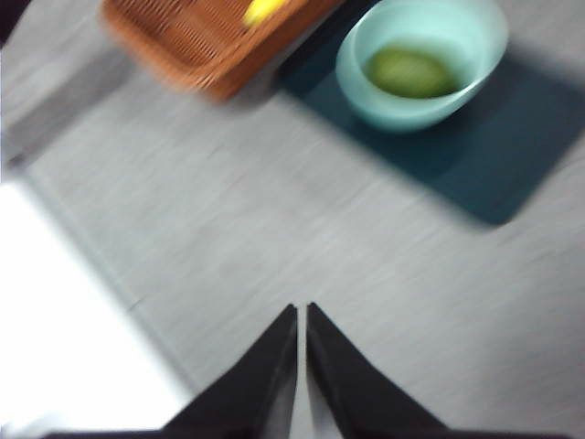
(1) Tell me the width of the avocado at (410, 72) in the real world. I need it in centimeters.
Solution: 4.0 centimeters
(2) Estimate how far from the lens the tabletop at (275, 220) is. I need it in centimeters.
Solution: 36.8 centimeters
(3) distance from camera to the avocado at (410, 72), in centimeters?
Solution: 33.9 centimeters
